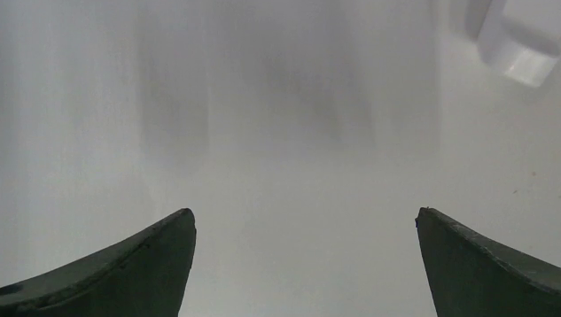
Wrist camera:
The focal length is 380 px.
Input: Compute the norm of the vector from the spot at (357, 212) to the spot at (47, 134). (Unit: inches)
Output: approximately 6.1 inches
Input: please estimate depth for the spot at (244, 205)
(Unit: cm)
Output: approximately 18.7 centimetres
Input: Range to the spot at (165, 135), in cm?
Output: approximately 19.0 centimetres
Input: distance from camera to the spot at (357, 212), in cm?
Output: approximately 18.3 centimetres
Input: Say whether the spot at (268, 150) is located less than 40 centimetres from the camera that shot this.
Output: yes
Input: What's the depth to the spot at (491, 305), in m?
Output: approximately 0.087 metres
